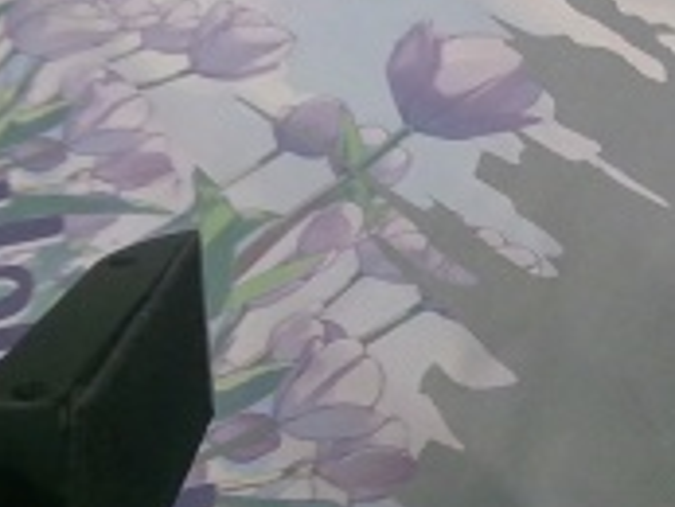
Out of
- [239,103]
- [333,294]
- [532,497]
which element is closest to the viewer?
[532,497]

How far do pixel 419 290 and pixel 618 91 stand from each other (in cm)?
6.5

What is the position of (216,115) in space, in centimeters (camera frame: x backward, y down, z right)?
(-18.6, -3.0, -2.6)

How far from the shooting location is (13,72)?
196 millimetres

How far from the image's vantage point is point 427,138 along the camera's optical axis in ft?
0.59

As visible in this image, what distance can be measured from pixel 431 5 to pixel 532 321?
0.268 ft

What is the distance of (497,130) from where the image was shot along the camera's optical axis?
0.584ft

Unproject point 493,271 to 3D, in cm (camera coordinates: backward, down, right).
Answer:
(-16.3, 0.3, 3.1)

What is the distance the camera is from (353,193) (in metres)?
0.17

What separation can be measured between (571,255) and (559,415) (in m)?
0.03

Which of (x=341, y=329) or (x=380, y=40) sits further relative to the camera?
(x=380, y=40)

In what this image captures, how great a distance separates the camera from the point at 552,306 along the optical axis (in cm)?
15.9

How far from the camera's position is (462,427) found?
0.15 meters

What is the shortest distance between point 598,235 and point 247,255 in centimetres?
6.9

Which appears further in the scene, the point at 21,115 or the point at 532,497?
the point at 21,115

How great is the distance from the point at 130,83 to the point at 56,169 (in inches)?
1.01

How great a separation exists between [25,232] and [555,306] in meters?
0.11

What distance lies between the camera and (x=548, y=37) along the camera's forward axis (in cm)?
18.9

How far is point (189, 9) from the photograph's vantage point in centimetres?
20.3

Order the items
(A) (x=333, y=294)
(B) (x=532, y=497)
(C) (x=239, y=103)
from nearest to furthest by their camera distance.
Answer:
(B) (x=532, y=497) < (A) (x=333, y=294) < (C) (x=239, y=103)

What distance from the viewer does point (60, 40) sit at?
0.657 ft

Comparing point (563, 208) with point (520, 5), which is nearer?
point (563, 208)

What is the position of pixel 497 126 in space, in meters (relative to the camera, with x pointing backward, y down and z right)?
(-0.178, -0.027, 0.034)
